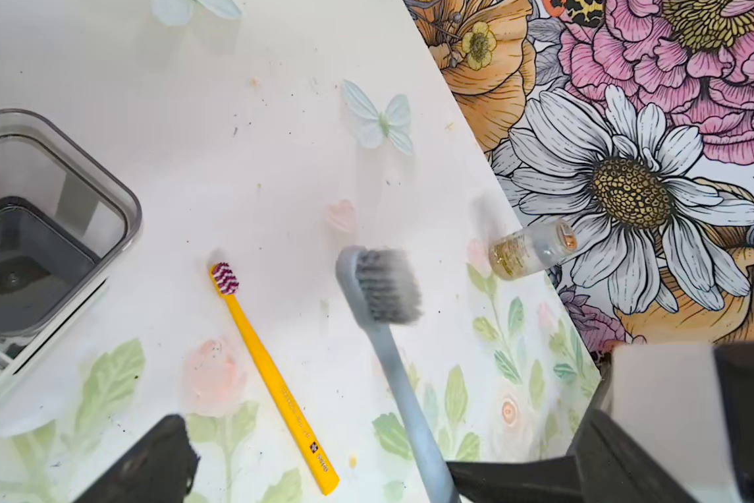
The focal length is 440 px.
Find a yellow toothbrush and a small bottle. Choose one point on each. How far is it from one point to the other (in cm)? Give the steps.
Yellow toothbrush: pixel (224, 277), depth ≈ 33.0 cm
Small bottle: pixel (535, 247), depth ≈ 52.0 cm
Gap in the image plane ≈ 29.4 cm
Depth gap = 52.0 - 33.0 = 19.0 cm
Total distance = √(gap in the image plane² + depth gap²) = √(29.4² + 19.0²) = 35.0 cm
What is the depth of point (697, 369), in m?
0.09
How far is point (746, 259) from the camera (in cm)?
53.5
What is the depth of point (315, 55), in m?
0.51
